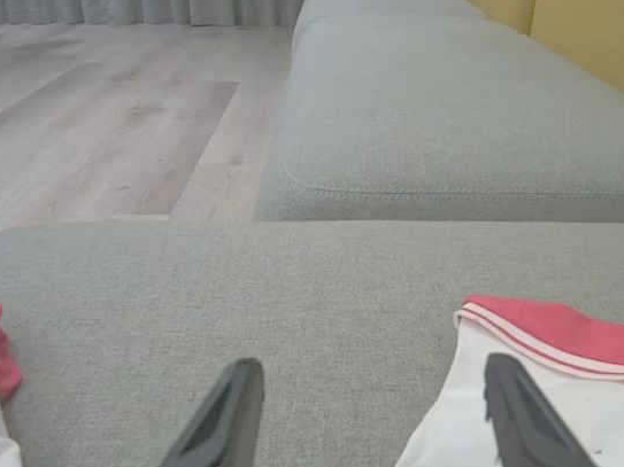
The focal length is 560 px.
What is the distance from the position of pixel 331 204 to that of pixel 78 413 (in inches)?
14.73

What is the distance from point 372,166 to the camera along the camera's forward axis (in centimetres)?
60.4

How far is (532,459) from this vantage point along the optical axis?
2.83 inches

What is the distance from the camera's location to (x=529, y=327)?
0.25 metres

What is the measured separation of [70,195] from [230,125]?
638 mm

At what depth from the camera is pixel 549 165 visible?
0.60 metres

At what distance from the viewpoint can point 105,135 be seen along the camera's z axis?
1.81m

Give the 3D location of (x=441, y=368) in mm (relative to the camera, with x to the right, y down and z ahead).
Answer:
(62, 64, 258)

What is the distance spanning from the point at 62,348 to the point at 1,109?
2043 millimetres

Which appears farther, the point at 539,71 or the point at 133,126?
the point at 133,126

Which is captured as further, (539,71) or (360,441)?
(539,71)

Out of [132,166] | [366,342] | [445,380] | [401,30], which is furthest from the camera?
[132,166]

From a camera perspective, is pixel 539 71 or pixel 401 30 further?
pixel 401 30

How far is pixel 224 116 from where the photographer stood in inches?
79.01

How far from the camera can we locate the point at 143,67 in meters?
2.64

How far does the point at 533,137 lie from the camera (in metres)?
0.64

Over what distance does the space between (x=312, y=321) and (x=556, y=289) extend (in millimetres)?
147

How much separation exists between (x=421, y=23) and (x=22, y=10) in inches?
125.55

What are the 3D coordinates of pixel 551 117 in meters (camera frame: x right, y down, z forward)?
(0.291, -0.141, 0.686)

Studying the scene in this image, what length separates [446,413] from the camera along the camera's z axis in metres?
0.20

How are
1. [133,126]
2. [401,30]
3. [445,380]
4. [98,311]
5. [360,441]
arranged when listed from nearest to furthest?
[360,441] → [445,380] → [98,311] → [401,30] → [133,126]

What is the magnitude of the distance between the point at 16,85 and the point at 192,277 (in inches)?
91.46

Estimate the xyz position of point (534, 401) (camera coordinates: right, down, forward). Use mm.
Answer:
(35, 26, 82)
